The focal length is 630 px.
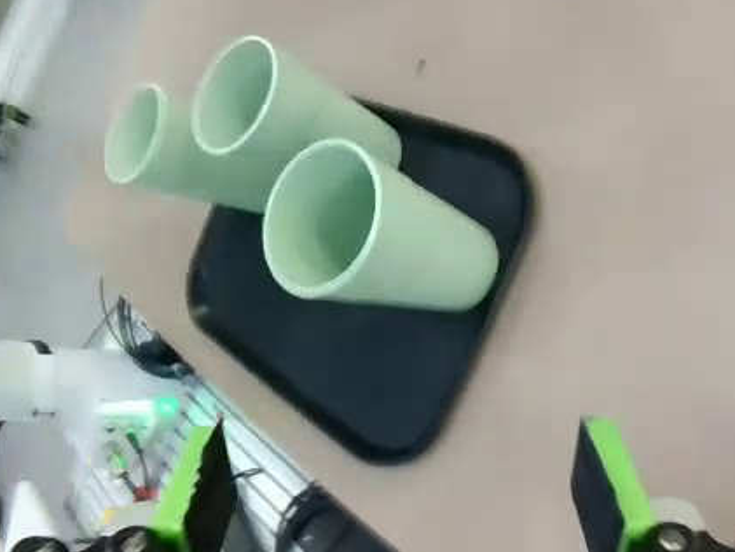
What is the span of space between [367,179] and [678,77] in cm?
22.8

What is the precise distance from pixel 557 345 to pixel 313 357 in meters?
0.220

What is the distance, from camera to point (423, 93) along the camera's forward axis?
52.4 cm

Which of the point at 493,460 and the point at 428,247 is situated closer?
the point at 428,247

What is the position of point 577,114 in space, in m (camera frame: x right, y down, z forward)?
(0.151, -0.117, 0.433)

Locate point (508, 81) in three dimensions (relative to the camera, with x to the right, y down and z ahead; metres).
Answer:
(0.110, -0.152, 0.473)

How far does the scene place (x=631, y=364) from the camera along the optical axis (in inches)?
14.98

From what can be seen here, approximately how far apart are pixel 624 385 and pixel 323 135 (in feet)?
0.876

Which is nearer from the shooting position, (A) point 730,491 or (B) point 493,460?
(A) point 730,491

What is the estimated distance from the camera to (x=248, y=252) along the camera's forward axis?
621 millimetres

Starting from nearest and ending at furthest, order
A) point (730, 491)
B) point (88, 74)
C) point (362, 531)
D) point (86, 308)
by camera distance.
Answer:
point (730, 491), point (362, 531), point (86, 308), point (88, 74)

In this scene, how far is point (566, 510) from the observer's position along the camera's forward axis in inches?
15.21

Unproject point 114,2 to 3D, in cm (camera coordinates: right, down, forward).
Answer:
(-140.9, -149.8, 309.3)

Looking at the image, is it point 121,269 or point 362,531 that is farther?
point 121,269

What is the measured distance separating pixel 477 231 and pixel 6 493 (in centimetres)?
343.0

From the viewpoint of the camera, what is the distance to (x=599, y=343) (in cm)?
39.7

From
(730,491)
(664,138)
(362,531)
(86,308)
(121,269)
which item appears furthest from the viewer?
(86,308)

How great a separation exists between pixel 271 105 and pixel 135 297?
0.434 metres

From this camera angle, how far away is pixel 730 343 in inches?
13.48

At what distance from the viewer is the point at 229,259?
639 millimetres

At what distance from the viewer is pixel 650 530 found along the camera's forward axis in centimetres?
9.6

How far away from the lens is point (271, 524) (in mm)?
735

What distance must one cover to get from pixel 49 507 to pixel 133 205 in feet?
7.970
